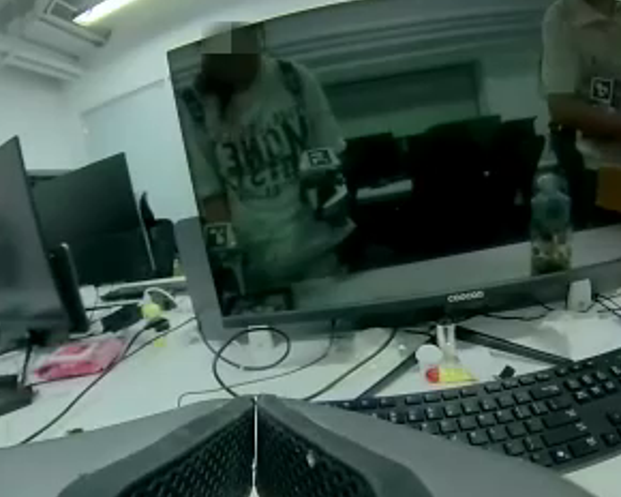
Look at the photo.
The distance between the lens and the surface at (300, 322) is 405mm.
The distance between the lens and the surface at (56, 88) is 2874mm.
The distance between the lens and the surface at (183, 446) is 68mm.
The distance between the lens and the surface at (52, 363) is 490mm.
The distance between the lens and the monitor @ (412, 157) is 350mm.
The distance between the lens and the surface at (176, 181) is 3088mm.
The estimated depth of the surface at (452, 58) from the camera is 321mm.
